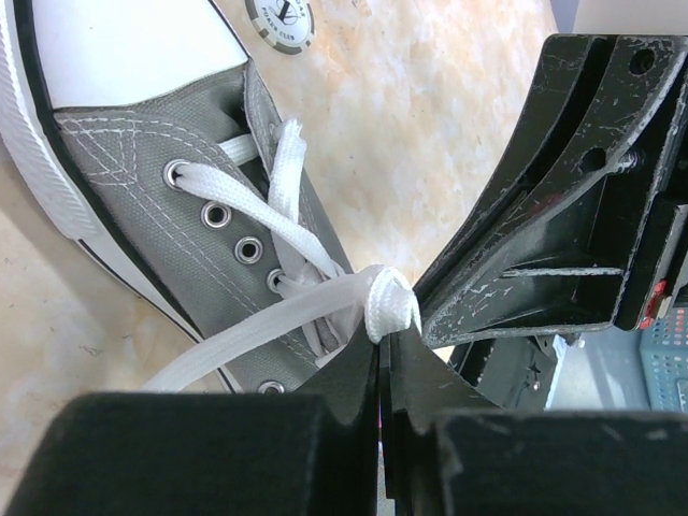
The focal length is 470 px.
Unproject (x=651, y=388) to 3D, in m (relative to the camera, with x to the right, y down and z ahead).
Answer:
(0.520, 0.221, 0.733)

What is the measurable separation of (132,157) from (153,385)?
0.076 metres

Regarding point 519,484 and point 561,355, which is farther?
point 561,355

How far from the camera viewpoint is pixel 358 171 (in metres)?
0.266

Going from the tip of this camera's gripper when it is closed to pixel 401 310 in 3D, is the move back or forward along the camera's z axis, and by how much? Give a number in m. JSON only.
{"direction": "back", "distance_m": 0.020}

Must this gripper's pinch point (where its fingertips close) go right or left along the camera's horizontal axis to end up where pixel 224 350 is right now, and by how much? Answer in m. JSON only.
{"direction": "left", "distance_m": 0.052}

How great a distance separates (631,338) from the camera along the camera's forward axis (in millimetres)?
698

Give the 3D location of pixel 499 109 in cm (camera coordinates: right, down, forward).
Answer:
(14.0, -13.4, 40.6)

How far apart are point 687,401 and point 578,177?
783 mm

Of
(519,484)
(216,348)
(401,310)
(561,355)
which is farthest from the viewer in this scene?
(561,355)

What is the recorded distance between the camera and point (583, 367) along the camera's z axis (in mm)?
523

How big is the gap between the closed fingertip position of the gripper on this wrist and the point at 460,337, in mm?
26

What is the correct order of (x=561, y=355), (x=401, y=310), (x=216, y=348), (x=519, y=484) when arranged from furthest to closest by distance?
(x=561, y=355), (x=216, y=348), (x=401, y=310), (x=519, y=484)

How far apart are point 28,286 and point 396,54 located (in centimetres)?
24.1

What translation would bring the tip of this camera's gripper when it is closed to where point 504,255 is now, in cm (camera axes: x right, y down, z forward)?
(3.8, -2.0, -0.1)

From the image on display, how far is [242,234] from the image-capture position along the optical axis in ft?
0.515

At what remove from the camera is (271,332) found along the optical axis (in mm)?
148

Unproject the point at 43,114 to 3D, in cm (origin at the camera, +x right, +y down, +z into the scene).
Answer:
(-7.9, -3.8, 13.0)

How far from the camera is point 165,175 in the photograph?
14.0cm

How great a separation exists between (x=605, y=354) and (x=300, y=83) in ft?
1.826

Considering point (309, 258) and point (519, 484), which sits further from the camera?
point (309, 258)

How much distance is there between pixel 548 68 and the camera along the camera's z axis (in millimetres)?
163

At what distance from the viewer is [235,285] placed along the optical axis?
15.7 cm

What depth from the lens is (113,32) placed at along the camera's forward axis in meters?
0.132

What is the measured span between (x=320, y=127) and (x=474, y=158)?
0.168 m

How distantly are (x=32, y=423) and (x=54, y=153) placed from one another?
0.272 ft

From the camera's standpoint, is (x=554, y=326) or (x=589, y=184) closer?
(x=589, y=184)
